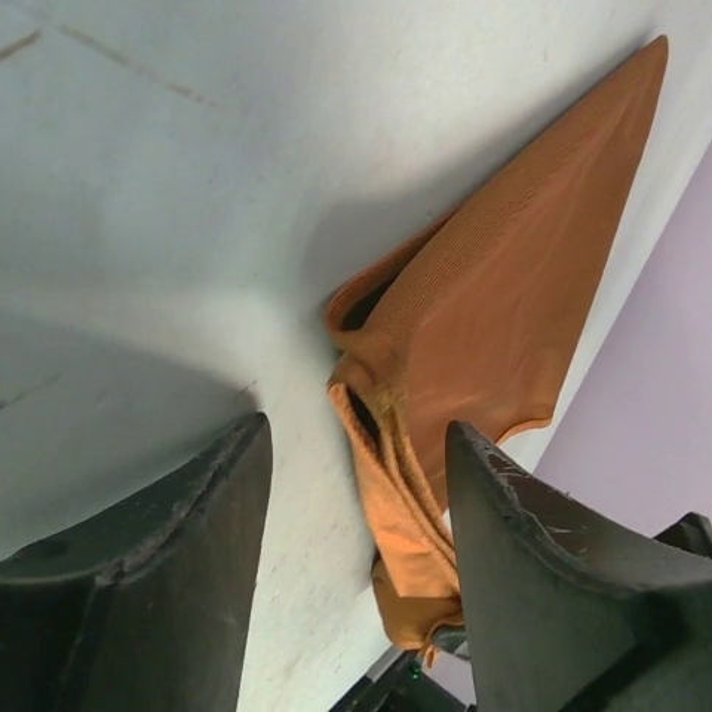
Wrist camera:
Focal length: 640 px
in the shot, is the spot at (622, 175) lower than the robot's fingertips no
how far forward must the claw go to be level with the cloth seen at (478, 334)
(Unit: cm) 7.5 cm
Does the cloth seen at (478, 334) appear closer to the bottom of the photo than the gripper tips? no
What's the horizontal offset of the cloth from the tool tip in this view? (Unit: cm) 4.6 cm right
